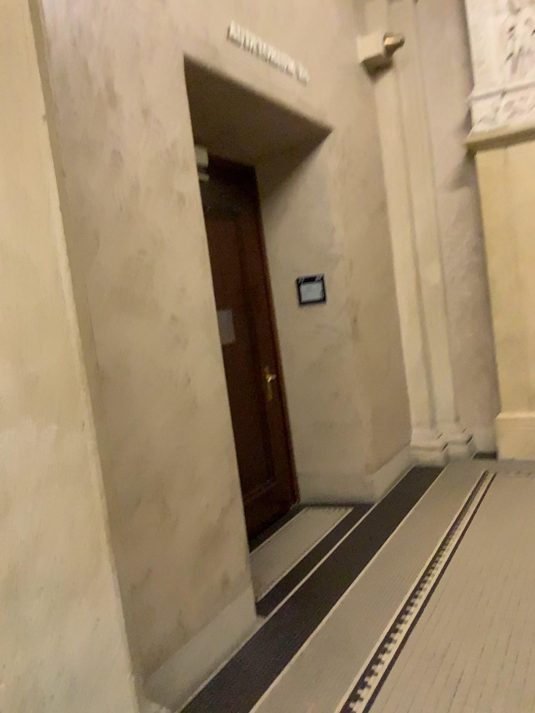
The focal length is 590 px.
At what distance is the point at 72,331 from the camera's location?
5.07 ft

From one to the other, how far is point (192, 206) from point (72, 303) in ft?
4.05

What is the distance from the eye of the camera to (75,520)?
4.92ft

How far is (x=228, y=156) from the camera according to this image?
3.99 meters

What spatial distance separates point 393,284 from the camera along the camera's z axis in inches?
195

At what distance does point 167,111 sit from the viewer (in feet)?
8.38

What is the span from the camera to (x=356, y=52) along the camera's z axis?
4.73m

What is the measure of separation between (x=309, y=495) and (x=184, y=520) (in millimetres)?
2223

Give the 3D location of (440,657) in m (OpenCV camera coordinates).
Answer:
(0.69, 1.22, 2.40)

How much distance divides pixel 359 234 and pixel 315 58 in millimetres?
1254

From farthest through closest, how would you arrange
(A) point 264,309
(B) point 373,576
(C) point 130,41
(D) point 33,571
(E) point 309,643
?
(A) point 264,309 > (B) point 373,576 > (E) point 309,643 > (C) point 130,41 > (D) point 33,571

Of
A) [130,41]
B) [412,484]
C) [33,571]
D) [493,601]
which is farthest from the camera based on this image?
[412,484]

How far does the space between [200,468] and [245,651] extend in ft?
2.75

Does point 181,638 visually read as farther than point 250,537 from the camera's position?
No

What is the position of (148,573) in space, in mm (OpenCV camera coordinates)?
(-455, 827, 2234)

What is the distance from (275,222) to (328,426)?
155cm

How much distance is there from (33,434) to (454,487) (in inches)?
142

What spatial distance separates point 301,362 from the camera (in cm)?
441

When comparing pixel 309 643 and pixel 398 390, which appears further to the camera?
pixel 398 390

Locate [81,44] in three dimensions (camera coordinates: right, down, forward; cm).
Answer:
(-67, -111, 212)

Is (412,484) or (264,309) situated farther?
(412,484)

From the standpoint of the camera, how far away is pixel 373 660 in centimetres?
243

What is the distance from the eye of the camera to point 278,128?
3.81m
